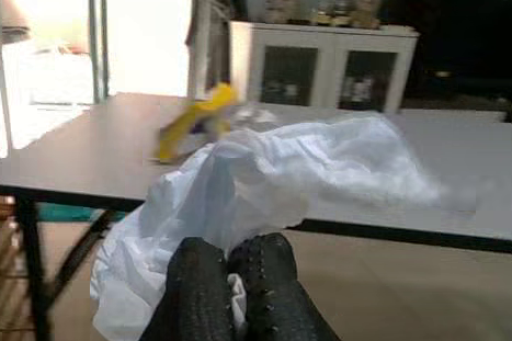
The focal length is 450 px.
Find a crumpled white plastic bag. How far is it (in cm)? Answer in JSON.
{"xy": [284, 190], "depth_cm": 9.9}
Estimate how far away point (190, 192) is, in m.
0.11
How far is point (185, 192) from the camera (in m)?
0.11
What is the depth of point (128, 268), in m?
0.12
